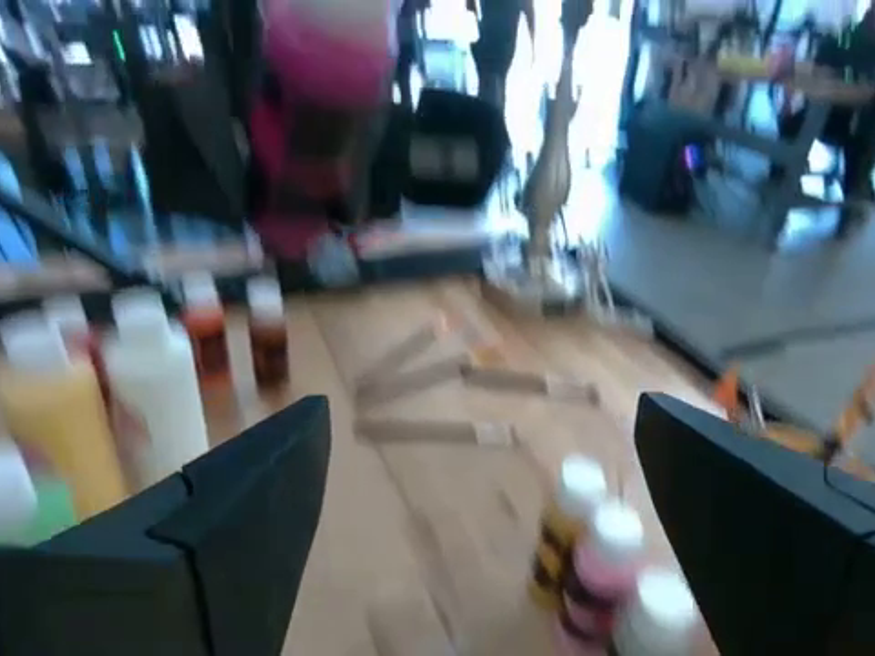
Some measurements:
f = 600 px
**Question:** A cursor meant for the white cap at (30, 334) was placed on the pink bottle at (600, 584) by mistake. Which direction, as seen in this photo, corrects it: right or left?
(1) left (2) right
**Answer:** (1) left

**Question:** In the camera image, with column numbers increasing rightward, does the white cap at (30, 334) have a smaller or larger column number than the gripper?
(1) larger (2) smaller
**Answer:** (2) smaller

**Question:** If the image centre were the origin and the x-axis pointed right, would the pink bottle at (600, 584)'s x value be positive or negative?
(1) negative (2) positive
**Answer:** (2) positive

